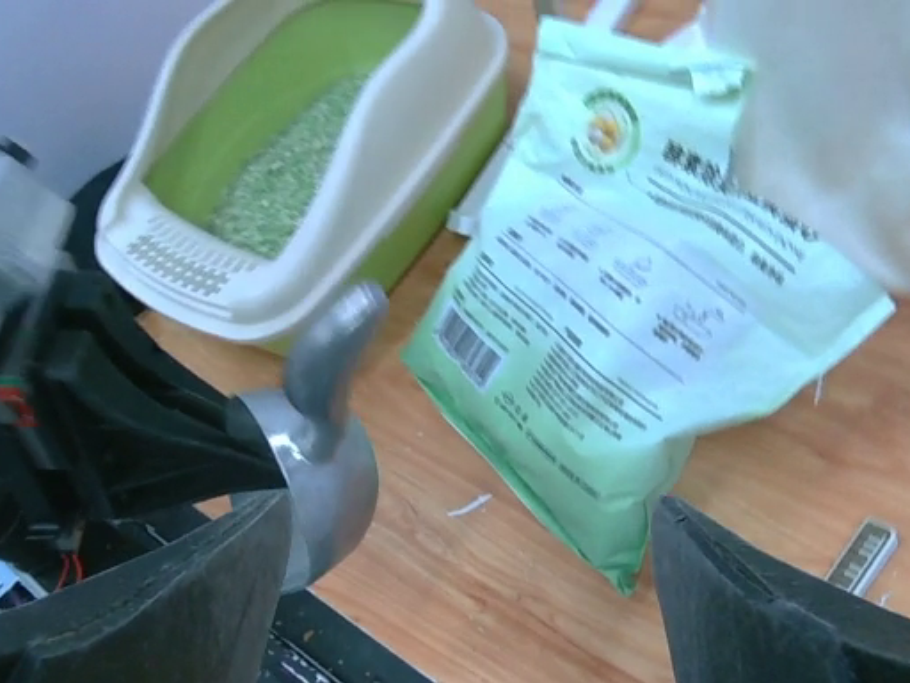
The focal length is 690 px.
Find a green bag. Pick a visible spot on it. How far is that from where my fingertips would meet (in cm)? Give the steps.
Where the fingertips would meet: at (467, 513), depth ≈ 14.9 cm
Green bag: at (646, 340), depth ≈ 39.0 cm
Ahead = object depth − fingertip depth = 39.0 − 14.9 = 24.1 cm
Right of the fingertips ≈ 9.0 cm
Down from the fingertips ≈ -6.6 cm
Straight-line distance = √(ahead² + right² + down²) = √(24.1² + 9.0² + (-6.6)²) = 26.6 cm
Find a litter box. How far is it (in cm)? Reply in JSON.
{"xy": [201, 285], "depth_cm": 52.7}
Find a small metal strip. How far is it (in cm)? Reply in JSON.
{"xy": [862, 552], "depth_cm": 40.0}
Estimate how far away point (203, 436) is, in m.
0.29
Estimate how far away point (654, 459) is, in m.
0.39
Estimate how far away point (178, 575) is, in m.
0.10
